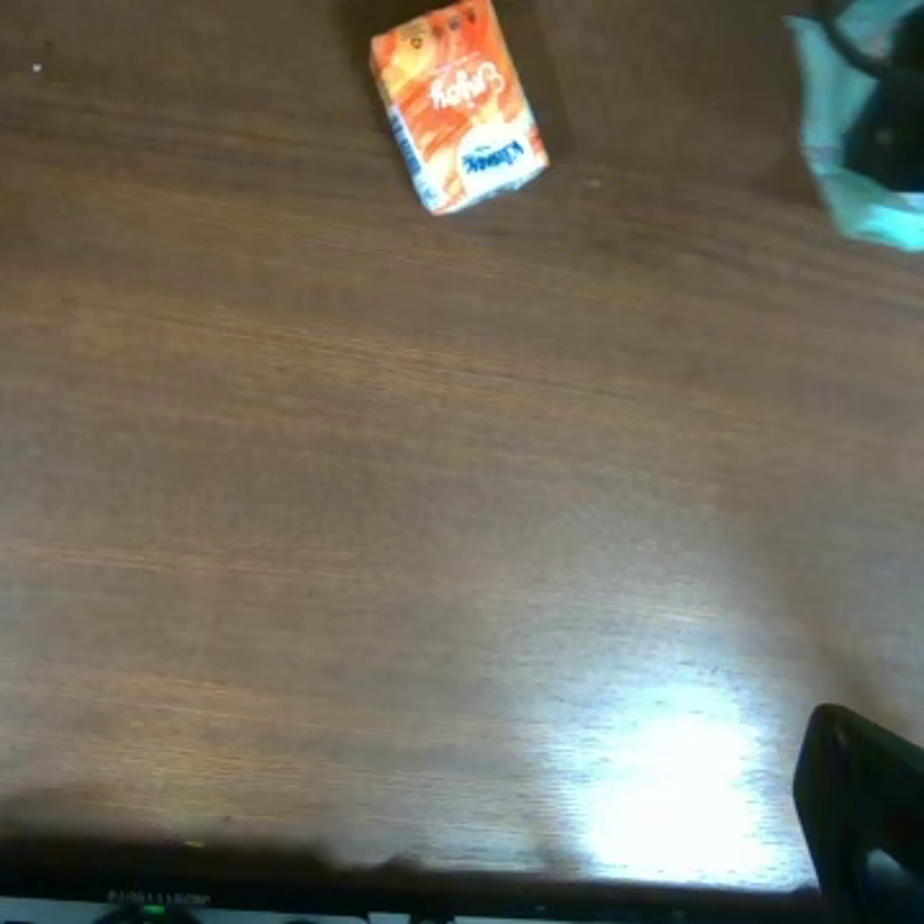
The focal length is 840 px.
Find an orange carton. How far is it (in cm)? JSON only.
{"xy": [445, 68], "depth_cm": 33.9}
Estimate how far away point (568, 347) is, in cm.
39.2
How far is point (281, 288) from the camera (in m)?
0.368
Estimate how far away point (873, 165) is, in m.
0.330
